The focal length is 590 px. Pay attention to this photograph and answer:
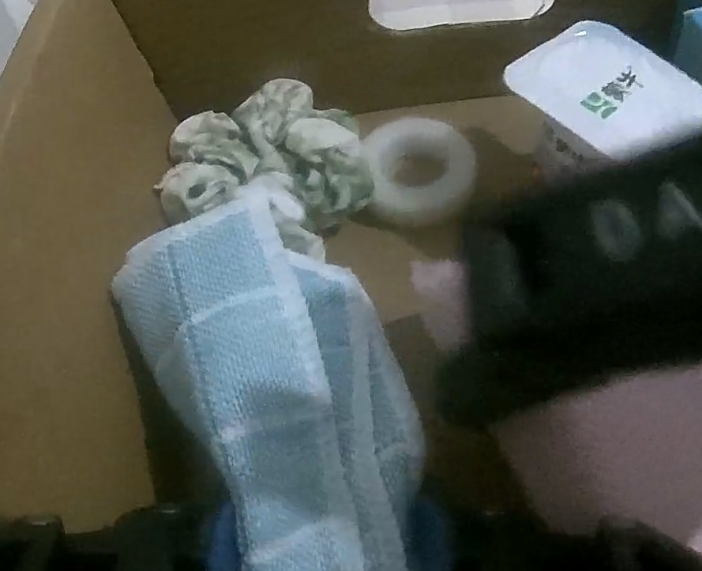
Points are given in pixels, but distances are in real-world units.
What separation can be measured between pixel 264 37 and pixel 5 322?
0.525 feet

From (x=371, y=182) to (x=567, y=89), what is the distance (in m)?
0.079

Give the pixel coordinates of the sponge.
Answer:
(636, 447)

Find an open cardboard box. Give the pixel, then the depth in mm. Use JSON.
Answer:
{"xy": [20, 248], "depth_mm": 123}

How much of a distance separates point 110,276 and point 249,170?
0.069 metres

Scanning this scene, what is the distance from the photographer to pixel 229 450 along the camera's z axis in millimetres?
124

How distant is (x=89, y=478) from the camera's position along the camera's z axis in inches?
5.04

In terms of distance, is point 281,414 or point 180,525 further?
point 281,414

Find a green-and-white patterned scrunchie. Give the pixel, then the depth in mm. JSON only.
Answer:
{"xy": [273, 154], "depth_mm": 213}

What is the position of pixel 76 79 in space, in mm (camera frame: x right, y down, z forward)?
(-84, -66, 164)

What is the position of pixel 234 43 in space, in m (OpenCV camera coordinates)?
(-0.046, -0.099, 0.225)

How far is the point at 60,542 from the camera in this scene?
0.270ft

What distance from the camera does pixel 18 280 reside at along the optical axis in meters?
0.120

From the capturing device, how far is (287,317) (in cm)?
13.8

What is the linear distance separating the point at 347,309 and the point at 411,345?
0.058 meters

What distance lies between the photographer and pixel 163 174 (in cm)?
22.1

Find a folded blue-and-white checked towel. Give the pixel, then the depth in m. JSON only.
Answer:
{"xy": [273, 359], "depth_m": 0.133}

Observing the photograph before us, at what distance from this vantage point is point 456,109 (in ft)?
0.828

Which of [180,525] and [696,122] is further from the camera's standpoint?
[696,122]

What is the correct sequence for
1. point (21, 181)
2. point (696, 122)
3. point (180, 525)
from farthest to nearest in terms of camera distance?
point (696, 122) > point (21, 181) > point (180, 525)

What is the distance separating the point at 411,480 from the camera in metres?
0.128
